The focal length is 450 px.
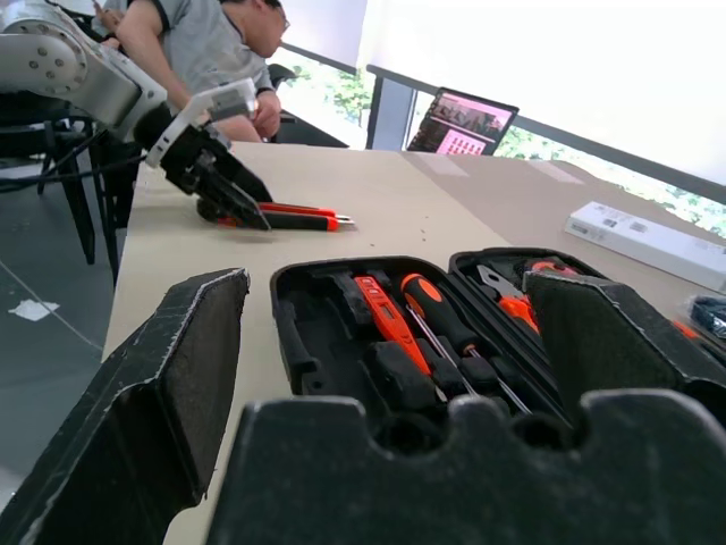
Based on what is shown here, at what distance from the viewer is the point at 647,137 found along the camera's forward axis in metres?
0.83

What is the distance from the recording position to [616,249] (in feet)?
1.67

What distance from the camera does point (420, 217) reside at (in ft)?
1.69

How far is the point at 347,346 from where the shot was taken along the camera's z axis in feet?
0.95

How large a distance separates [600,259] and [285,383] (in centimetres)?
39.7

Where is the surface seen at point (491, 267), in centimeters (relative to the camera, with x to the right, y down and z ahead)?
(11.4, -0.2, 38.4)

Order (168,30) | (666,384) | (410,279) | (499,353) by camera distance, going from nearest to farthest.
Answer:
1. (666,384)
2. (499,353)
3. (410,279)
4. (168,30)

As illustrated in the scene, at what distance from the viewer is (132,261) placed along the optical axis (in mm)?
338

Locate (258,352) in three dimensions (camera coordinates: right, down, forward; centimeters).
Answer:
(-6.3, 5.2, 27.9)

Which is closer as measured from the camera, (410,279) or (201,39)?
(410,279)

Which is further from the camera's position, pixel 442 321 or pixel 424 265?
pixel 424 265

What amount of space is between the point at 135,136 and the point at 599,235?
49.7cm

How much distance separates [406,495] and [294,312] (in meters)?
0.25

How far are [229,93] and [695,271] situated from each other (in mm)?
494

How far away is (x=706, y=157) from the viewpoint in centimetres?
75.4

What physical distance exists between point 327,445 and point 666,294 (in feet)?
1.64

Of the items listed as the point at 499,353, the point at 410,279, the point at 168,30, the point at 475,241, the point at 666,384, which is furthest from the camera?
the point at 168,30

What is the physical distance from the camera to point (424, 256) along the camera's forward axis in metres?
0.43

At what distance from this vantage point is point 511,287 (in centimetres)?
35.2

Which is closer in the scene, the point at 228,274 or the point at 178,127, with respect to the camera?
the point at 228,274

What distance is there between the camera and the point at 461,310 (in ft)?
1.04

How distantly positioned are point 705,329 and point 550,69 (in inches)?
31.80

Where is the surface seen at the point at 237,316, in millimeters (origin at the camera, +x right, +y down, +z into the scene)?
(-26, 10, 97)
